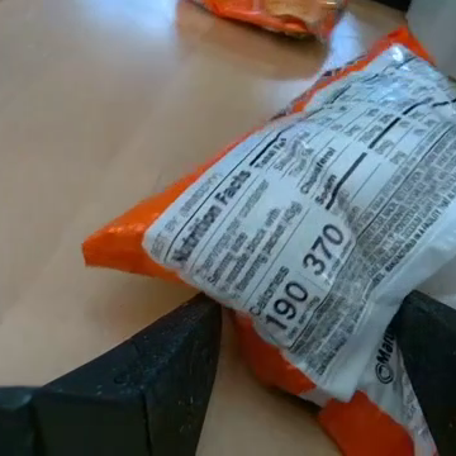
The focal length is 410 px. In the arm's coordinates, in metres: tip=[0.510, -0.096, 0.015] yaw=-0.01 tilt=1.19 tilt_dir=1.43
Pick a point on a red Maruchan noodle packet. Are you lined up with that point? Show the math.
Red Maruchan noodle packet: pixel (355, 208)
Spot straight below the gripper: (307, 303)
Offset right in the picture: about 0.000 m
Offset up in the picture: about 0.005 m
Picture right, in the arm's axes = (cos(yaw), sin(yaw)) = (cos(-0.01), sin(-0.01)) = (1.000, -0.010)
Picture up, in the arm's axes = (-sin(yaw), cos(yaw)) = (0.010, 1.000)
Move = offset right * picture right + offset up * picture up = 0.000 * (1.000, -0.010) + 0.005 * (0.010, 1.000) = (0.000, 0.005) m
New position = tip + move = (0.510, -0.096) + (0.000, 0.005) = (0.510, -0.091) m
Length of the move = sqrt(0.000^2 + 0.005^2) = 0.005 m
Lined up (within 0.02 m)? 0.005 < 0.02, so yes
